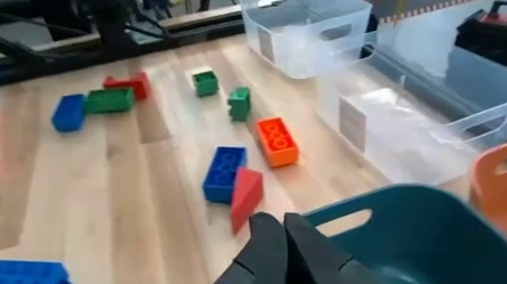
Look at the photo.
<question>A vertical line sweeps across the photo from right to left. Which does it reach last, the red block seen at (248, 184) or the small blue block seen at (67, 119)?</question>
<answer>the small blue block</answer>
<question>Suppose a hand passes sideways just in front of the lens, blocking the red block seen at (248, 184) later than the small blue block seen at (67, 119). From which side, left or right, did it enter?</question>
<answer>left</answer>
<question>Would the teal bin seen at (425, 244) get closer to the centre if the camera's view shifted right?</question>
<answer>yes</answer>
